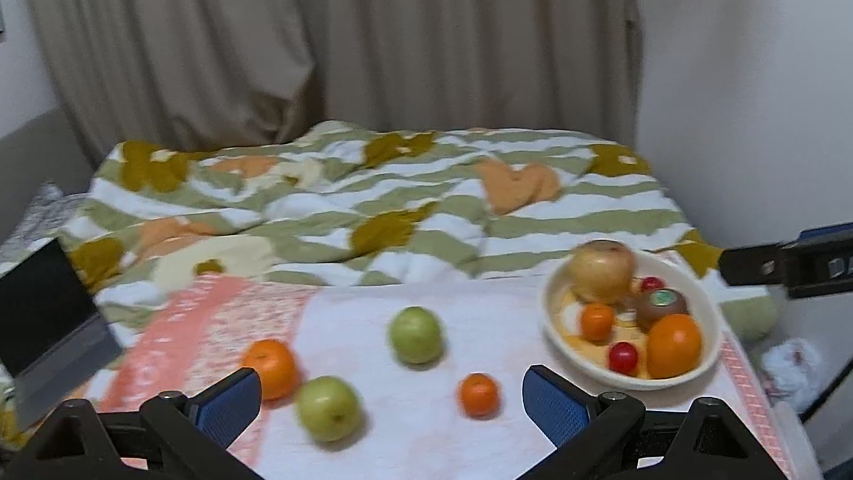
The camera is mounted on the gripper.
1. A person faces the camera. To push the green apple toward the small tangerine seen at [478, 394], which way should they slide it, their right or left?
left
2. To make the green apple's bounding box enclose the small tangerine seen at [478, 394] as well, do you extend it on the right or left side?
right
